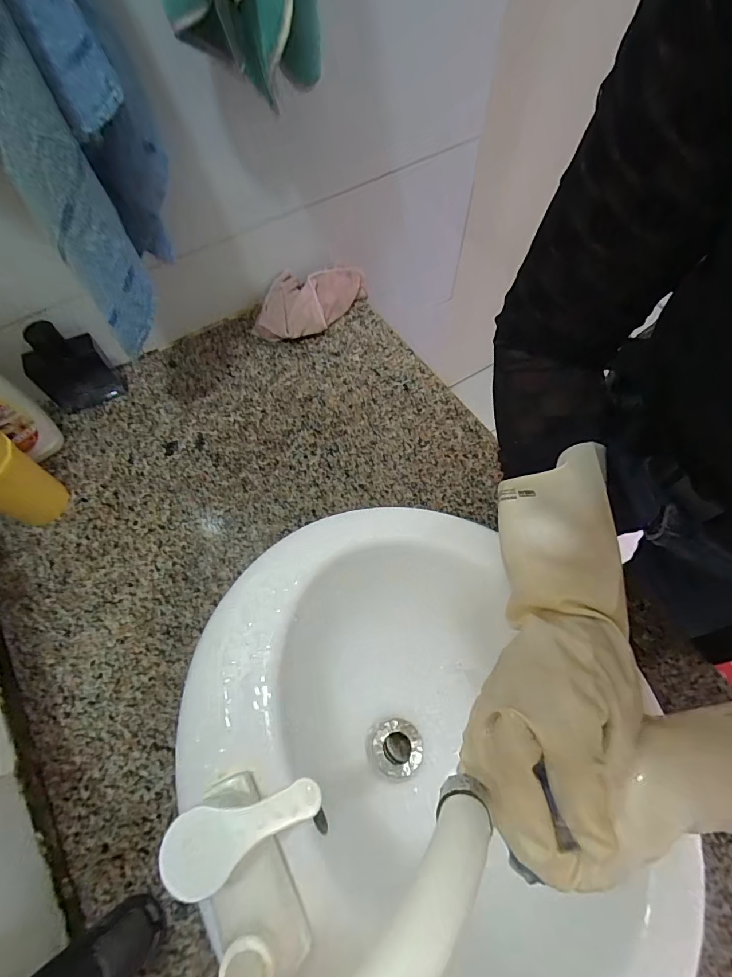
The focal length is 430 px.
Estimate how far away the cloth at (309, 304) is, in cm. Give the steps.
Endpoints: (261, 307), (365, 295)
True span ≈ 15.8 cm
Span in pixels = √((365 - 261)² + (307 - 295)²) = 105 px
Depth = focal length · true span / span in pixels = 430 · 15.8 / 105 = 64.7 cm
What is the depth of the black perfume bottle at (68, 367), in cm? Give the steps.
Endpoints: (34, 321), (98, 406)
True span ≈ 13.3 cm
Span in pixels = √((98 - 34)² + (406 - 321)²) = 106 px
Depth = focal length · true span / span in pixels = 430 · 13.3 / 106 = 54.0 cm
